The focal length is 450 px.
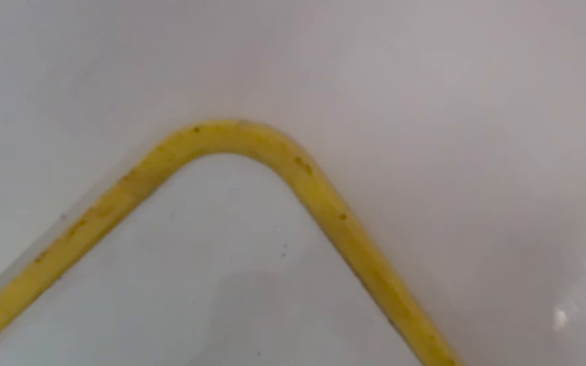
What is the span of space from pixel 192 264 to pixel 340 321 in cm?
3.4

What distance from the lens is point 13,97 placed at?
101 millimetres

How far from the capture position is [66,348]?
107 mm

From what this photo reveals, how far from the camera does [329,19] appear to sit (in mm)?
88

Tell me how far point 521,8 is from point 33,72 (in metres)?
0.094

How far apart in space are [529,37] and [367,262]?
0.165 feet

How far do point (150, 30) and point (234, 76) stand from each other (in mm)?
17

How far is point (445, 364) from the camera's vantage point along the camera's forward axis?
8.9 cm

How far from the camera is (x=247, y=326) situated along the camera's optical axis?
0.099m

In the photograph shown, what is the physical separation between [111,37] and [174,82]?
0.014 metres

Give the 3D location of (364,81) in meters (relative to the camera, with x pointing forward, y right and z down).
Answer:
(0.088, 0.014, -0.018)

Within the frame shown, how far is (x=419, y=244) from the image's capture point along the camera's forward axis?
3.51 inches

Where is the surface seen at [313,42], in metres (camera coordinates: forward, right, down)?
(0.089, 0.005, -0.024)

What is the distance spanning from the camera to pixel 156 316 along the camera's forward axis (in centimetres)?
10.3

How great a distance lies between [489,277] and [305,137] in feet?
0.152

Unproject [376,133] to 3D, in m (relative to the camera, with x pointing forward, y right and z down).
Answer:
(0.088, 0.017, -0.009)

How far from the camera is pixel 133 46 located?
0.096 metres

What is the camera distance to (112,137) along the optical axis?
0.098 meters
